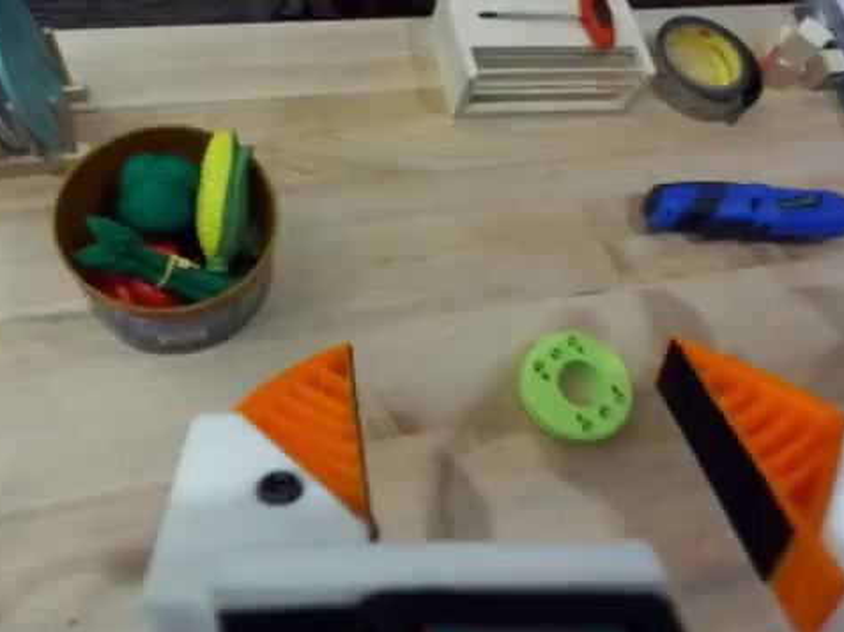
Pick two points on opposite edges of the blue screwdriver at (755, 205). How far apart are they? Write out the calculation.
Physical size ≈ 5.1 cm
Edges: (754, 240), (757, 184)
Apparent size = √((757 − 754)² + (240 − 184)²) = 56 px
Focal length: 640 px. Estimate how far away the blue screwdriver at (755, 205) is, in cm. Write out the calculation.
Distance from the camera = focal length × physical size / apparent size = 640 × 5.1 / 56 = 58.3 cm
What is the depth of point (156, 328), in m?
0.414
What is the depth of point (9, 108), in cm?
45.8
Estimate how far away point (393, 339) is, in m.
0.509
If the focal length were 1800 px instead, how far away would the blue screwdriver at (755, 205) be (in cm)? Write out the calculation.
Distance from the camera = focal length × physical size / apparent size = 1800 × 5.1 / 56 = 163.9 cm
